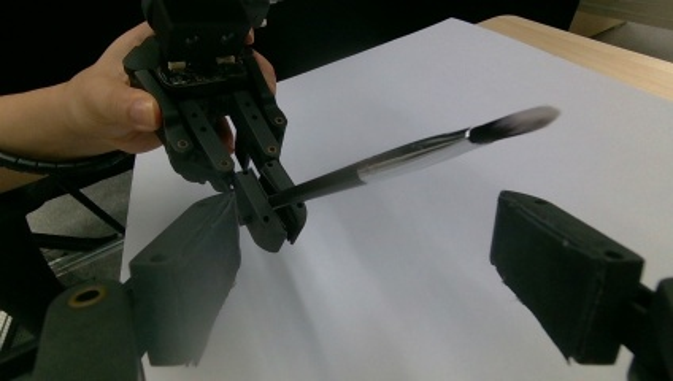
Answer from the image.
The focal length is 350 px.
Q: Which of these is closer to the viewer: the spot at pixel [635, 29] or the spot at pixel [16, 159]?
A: spot at pixel [16, 159]
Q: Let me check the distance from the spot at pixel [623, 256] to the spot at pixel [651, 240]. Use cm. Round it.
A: 22
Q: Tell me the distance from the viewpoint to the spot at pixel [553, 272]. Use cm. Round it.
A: 7
